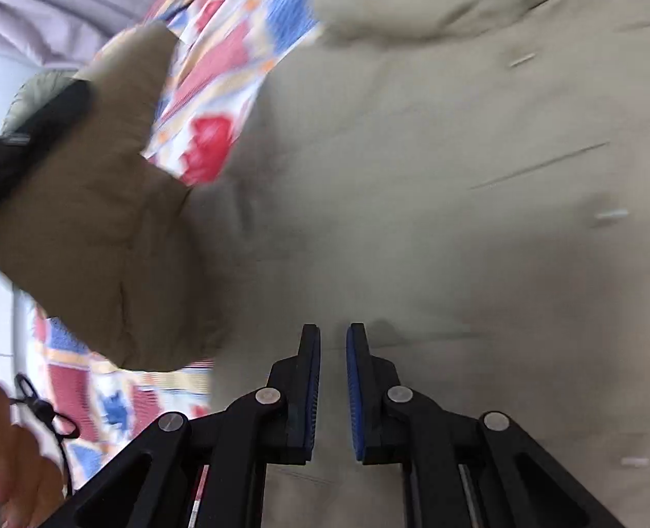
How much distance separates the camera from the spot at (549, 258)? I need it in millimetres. Close to 112 mm.
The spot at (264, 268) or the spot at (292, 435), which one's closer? The nearer one is the spot at (292, 435).
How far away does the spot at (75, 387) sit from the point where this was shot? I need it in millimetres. Maybe 399 mm.
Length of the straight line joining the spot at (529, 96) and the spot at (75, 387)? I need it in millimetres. Around 688 mm, point to point.
